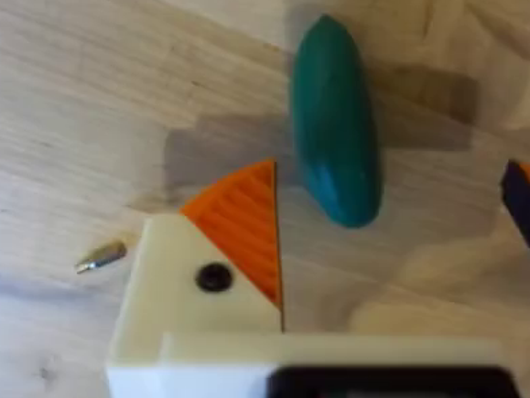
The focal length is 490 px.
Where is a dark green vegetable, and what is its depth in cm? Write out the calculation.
Location: (331, 107)
Endpoints: (316, 23), (349, 225)
Size in pixels = √((349 − 316)² + (225 − 23)²) = 205 px
True size ≈ 8.5 cm
Distance = focal length × true size ÷ size in pixels = 490 × 8.5 ÷ 205 = 20.3 cm
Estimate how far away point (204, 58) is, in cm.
20.2
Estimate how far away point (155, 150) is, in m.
0.215
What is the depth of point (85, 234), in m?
0.228
